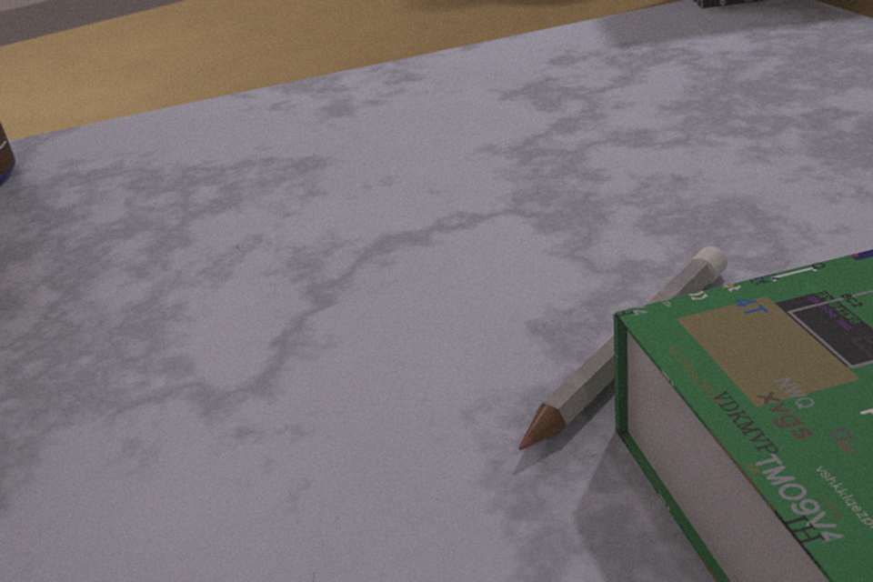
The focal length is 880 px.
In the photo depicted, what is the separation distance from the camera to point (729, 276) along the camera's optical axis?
0.249 m

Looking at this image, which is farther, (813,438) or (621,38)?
(621,38)

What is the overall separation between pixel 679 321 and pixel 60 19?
420.2 cm

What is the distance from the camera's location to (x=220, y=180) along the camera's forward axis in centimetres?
35.1

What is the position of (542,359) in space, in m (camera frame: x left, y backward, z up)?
(-0.027, -0.227, -0.018)

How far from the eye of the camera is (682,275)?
238mm

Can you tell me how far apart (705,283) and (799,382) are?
0.084 metres

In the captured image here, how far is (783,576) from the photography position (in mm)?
140

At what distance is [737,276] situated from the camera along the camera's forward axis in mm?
248

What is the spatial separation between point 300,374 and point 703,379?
0.366ft

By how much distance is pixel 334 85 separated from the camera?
0.436 meters

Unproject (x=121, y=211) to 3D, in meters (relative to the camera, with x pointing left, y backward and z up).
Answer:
(0.120, -0.337, 0.030)

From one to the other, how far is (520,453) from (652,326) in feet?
0.143

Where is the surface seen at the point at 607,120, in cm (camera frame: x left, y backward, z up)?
(-6.9, -35.7, 6.9)

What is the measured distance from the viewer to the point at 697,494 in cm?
16.7

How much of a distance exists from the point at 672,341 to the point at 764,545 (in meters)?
0.043

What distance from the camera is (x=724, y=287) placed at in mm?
186

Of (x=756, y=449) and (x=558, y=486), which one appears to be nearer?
(x=756, y=449)

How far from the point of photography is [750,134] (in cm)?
32.9

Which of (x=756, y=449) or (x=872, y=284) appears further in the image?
(x=872, y=284)

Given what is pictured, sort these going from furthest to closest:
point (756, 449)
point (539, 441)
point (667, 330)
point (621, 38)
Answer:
point (621, 38) → point (539, 441) → point (667, 330) → point (756, 449)

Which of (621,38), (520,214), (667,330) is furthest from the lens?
(621,38)
